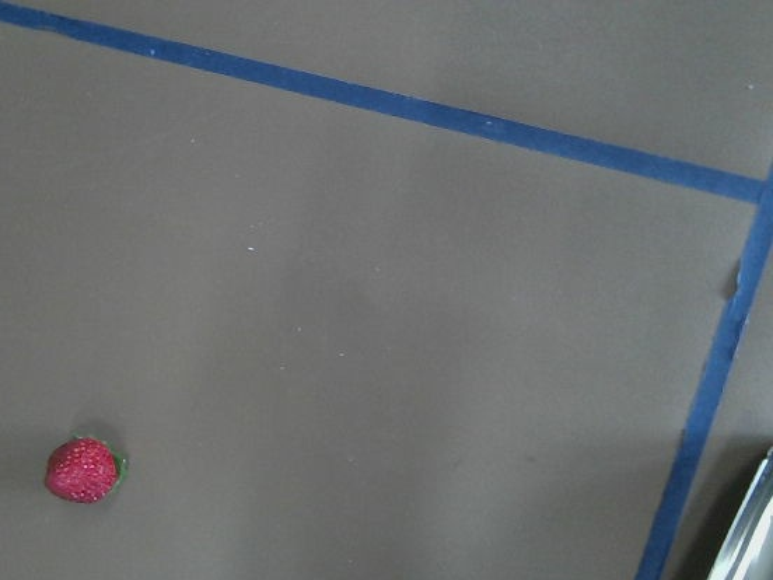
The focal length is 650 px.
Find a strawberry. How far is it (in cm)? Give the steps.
Location: (87, 470)
Edge pixels: (56, 450), (109, 491)
Size in the image = sqrt((109 - 56)**2 + (491 - 450)**2) = 67 px
Actual size ~ 3.2 cm
Depth = focal length * actual size / size in the image = 650 * 3.2 / 67 = 31.0 cm
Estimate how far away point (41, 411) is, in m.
0.330
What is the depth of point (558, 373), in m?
0.288
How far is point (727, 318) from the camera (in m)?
0.275
